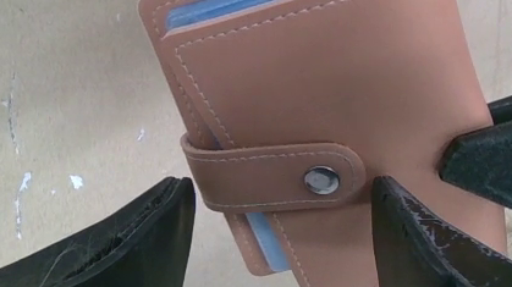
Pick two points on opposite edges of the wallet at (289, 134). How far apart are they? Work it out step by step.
Physical size ≈ 7.8 cm
Endpoints: (188, 163), (476, 82)
Apparent size = √((476 - 188)² + (163 - 82)²) = 299 px
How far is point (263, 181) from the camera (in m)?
0.14
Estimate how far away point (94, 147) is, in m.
0.25
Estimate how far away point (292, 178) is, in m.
0.14
